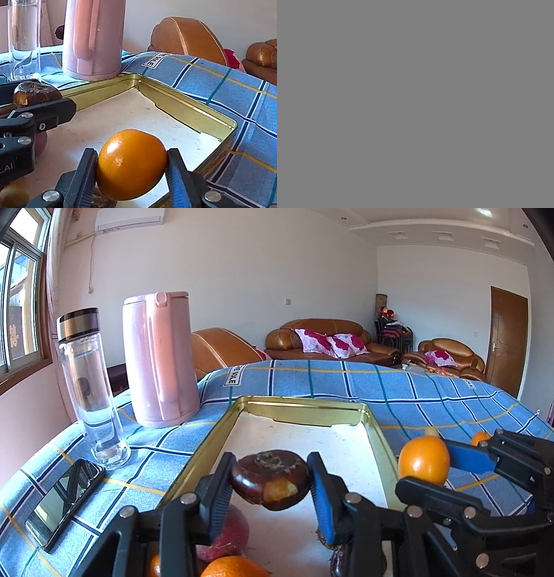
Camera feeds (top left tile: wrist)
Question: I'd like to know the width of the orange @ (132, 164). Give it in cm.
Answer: 3.4 cm

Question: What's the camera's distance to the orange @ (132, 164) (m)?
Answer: 0.101 m

